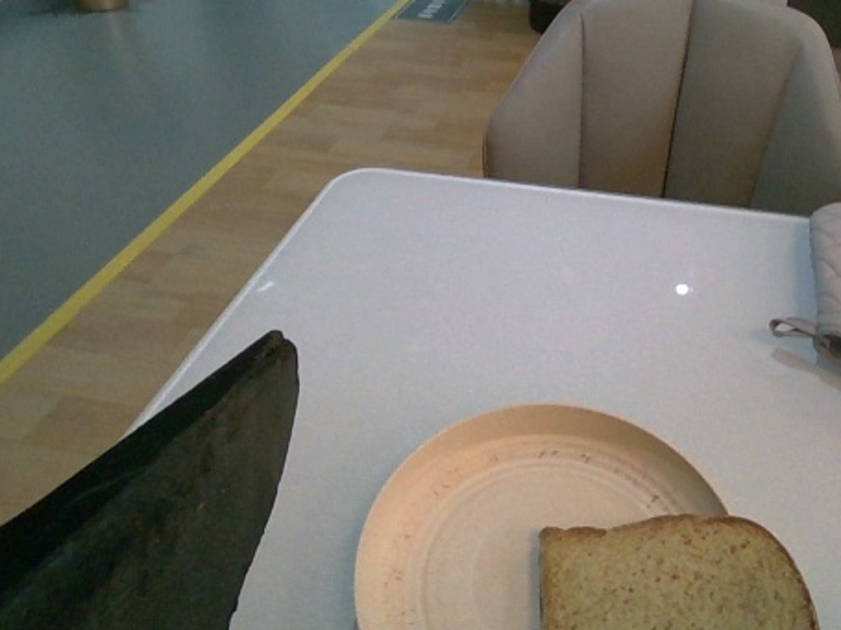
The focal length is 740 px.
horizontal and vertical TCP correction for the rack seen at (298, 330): no rack in this image
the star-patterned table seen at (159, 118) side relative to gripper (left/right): star-patterned table not found
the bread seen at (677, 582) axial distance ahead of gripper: 6 in
